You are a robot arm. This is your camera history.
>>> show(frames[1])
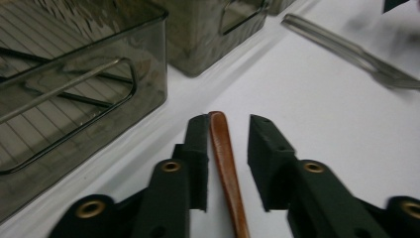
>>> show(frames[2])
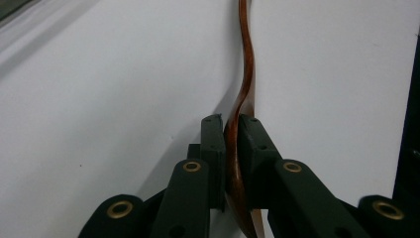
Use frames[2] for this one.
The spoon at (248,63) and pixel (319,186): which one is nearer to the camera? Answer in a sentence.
Pixel (319,186) is in front.
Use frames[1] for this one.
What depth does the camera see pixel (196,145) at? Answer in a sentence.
That's 7.9 cm.
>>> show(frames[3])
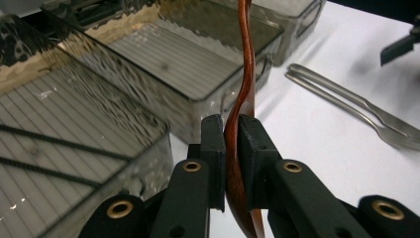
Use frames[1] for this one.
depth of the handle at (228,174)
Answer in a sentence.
I'd say 15.0 cm.
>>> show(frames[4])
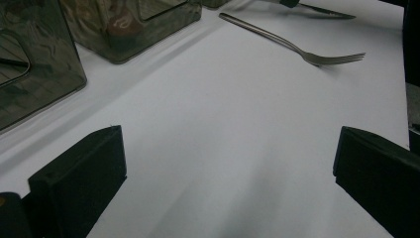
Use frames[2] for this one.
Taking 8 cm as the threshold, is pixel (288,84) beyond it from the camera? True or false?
true
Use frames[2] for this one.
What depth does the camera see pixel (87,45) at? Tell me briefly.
Somewhere near 14.2 cm.
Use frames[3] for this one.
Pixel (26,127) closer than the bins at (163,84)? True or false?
false
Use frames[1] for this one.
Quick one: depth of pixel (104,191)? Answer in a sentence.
It's about 14.0 cm away.
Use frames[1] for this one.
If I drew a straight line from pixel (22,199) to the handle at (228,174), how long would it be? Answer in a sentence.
That's roughly 12.3 cm.
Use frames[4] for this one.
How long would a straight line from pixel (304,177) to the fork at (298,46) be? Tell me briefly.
About 18.8 cm.
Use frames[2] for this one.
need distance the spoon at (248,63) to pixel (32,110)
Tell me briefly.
Looks like 13.0 cm.
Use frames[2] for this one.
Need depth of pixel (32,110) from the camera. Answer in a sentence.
Its depth is about 12.2 cm.
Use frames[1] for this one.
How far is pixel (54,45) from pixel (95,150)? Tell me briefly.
Roughly 14.2 cm in a straight line.
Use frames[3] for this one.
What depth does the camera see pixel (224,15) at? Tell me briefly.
Depth: 28.1 cm.
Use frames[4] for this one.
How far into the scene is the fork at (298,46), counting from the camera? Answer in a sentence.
That's 27.7 cm.
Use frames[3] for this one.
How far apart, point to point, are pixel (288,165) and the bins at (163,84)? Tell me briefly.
Close to 13.4 cm.
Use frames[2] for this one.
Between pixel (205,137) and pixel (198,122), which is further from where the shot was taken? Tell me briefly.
Probably pixel (198,122).
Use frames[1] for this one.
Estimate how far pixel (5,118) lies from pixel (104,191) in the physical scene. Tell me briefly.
Roughly 7.1 cm.
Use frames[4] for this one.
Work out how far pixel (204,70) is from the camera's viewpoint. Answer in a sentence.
Pixel (204,70) sits about 22.2 cm away.
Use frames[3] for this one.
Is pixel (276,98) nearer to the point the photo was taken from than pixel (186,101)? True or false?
false
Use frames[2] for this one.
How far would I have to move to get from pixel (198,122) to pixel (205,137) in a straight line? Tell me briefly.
Somewhere around 4.5 cm.
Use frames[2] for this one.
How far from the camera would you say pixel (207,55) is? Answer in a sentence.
I'd say 14.9 cm.
